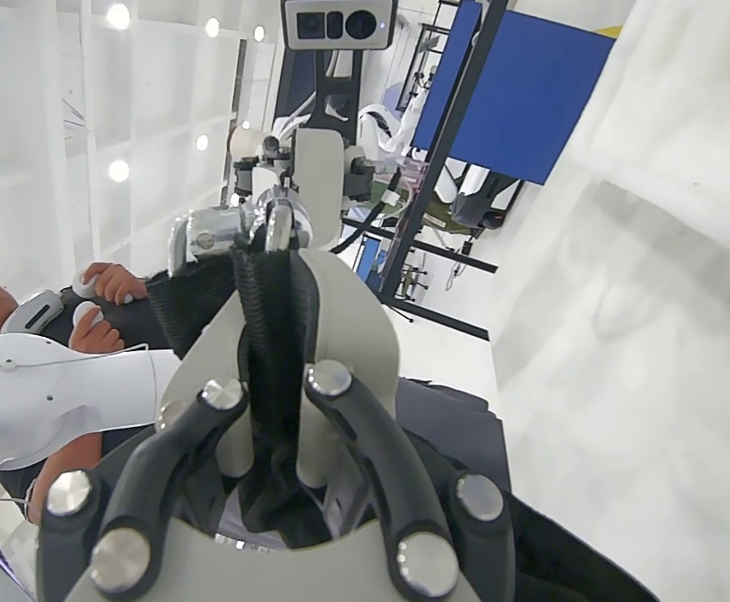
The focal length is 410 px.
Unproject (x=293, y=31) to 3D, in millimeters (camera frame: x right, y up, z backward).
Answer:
(-40, 155, -220)

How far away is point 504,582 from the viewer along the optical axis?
68 mm

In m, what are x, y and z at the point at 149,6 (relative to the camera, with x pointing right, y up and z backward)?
(-2.476, 3.435, -4.111)

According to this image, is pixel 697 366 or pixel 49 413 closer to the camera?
pixel 697 366

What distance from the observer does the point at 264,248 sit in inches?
4.30

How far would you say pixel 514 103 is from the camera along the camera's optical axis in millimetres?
1837

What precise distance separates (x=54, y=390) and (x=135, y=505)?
0.421 meters

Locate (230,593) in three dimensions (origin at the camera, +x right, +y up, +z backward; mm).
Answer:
(-18, -40, -54)

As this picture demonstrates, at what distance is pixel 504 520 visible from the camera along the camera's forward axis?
7.5cm

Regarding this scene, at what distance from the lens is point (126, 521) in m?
0.058

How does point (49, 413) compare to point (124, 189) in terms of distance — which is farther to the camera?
point (124, 189)

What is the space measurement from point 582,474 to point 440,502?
28.8 centimetres

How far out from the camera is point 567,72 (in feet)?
5.722

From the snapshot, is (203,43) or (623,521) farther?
(203,43)

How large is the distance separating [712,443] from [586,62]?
195.4 centimetres

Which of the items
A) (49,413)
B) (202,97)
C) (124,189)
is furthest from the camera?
(202,97)

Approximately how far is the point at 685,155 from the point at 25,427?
0.571 m

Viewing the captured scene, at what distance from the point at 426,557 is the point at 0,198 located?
16.342 ft

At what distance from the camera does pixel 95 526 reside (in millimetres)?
62

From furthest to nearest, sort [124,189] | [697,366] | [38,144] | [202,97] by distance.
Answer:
[202,97], [124,189], [38,144], [697,366]

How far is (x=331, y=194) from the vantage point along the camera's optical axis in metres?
0.229

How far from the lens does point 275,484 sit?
0.355 feet

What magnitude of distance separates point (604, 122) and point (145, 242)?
228.86 inches
